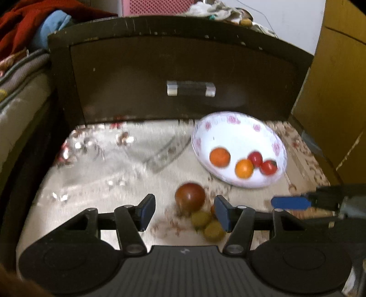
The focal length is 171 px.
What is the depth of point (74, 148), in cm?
28.7
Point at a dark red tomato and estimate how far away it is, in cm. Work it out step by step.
Pixel: (190, 197)
Edges: (175, 200), (205, 195)
Size in the image = √((205 − 175)² + (200 − 195)²) = 30 px
Physical size ≈ 4.1 cm
Distance from the camera = focal length × physical size / size in the image = 171 × 4.1 / 30 = 23.4 cm
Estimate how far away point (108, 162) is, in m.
0.28
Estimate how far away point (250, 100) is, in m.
0.34
